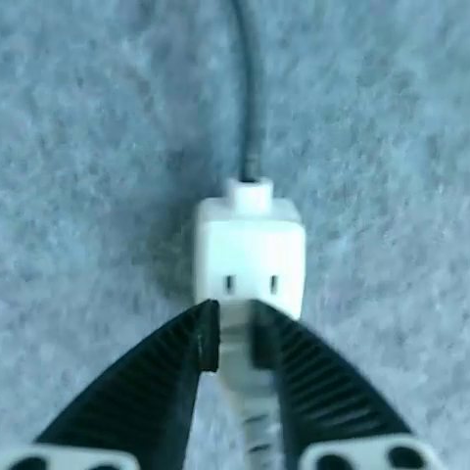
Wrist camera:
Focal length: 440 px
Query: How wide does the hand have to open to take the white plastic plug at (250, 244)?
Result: 1.2 inches
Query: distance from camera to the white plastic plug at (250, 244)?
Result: 4.6 inches
